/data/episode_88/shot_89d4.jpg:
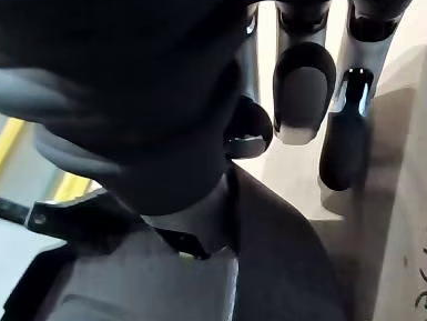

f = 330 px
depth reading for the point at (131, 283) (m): 0.144
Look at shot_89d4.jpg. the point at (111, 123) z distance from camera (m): 0.063
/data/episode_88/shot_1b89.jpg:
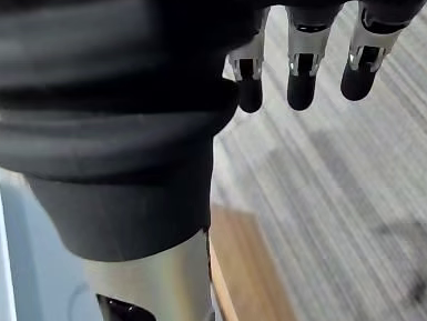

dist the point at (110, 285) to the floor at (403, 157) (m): 0.598
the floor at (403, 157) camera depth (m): 0.553
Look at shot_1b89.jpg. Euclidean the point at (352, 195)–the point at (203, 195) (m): 0.579
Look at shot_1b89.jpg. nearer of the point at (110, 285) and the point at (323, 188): point at (110, 285)
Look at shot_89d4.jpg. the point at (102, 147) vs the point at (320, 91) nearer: point at (102, 147)
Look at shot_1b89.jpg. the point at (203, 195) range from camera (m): 0.070
